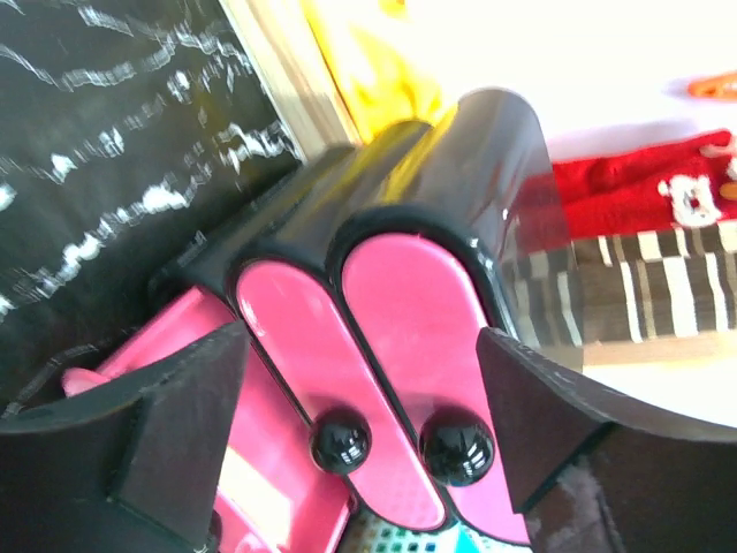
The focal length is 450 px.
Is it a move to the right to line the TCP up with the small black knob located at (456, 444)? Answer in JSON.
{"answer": true}

